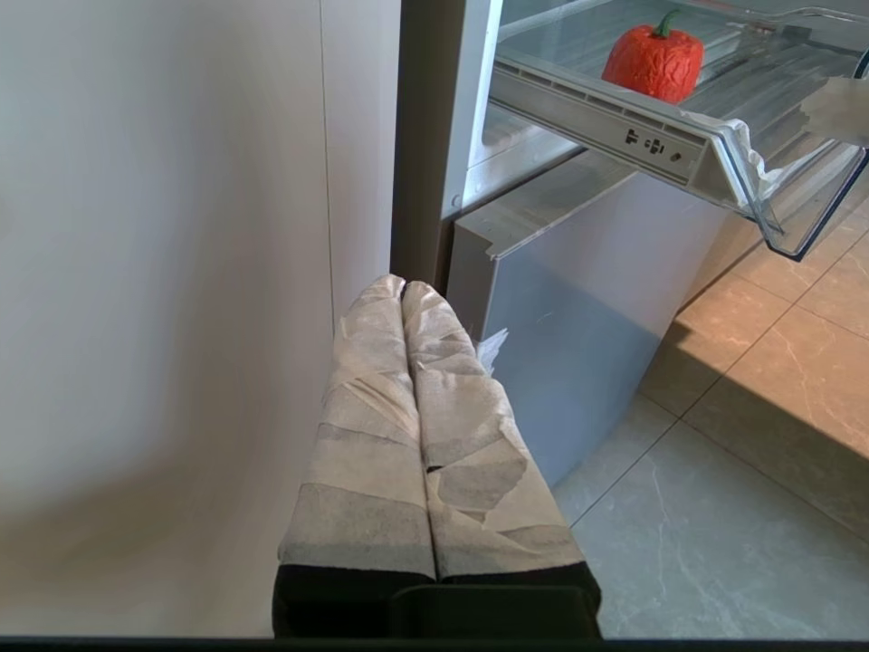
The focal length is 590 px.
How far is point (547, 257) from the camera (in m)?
0.532
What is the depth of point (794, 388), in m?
1.340
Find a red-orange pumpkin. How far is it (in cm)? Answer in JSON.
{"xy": [656, 55], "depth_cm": 48.3}
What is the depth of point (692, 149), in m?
0.394
